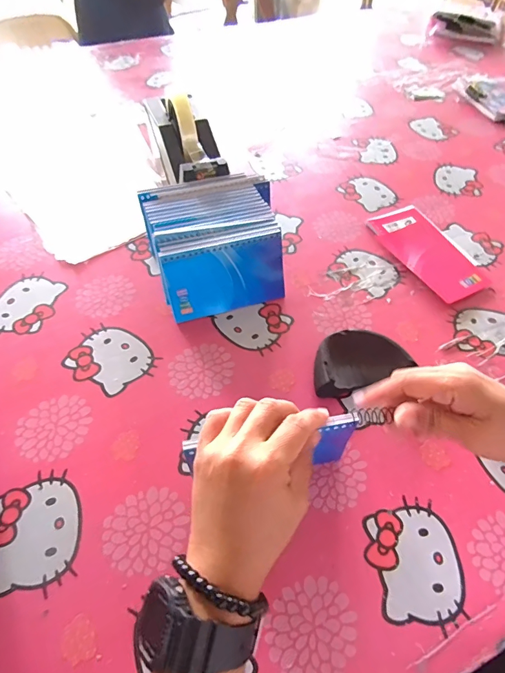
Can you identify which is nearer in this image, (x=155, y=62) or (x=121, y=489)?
(x=121, y=489)

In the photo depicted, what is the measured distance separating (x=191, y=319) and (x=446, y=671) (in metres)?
0.36

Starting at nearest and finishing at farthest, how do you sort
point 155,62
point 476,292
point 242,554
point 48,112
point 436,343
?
point 242,554, point 436,343, point 476,292, point 48,112, point 155,62

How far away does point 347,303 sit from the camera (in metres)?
0.46

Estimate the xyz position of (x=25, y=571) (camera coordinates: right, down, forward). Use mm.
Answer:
(-175, 181, 297)

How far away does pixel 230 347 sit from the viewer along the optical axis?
419mm

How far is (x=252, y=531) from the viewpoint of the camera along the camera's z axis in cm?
22.7

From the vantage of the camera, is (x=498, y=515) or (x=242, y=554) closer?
(x=242, y=554)

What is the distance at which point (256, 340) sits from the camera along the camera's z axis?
424 millimetres

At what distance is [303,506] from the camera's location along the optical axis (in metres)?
0.25

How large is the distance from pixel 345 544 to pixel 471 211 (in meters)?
0.50

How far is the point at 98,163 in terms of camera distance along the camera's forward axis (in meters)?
0.60

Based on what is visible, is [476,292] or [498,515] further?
[476,292]

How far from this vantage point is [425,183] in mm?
598

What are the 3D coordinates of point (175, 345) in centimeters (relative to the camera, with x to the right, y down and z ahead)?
(-8.3, 0.9, 41.7)

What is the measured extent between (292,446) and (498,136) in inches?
29.55

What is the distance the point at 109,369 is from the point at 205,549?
22.6cm

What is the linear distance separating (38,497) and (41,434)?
0.06m

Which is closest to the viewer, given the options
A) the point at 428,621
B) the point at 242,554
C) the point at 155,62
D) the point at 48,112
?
the point at 242,554

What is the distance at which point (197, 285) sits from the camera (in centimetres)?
41.9

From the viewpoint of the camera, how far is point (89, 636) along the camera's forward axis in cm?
27.6

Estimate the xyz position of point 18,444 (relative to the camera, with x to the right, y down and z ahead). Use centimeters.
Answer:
(-21.2, 9.8, 34.9)

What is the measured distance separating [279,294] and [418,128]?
0.49 m
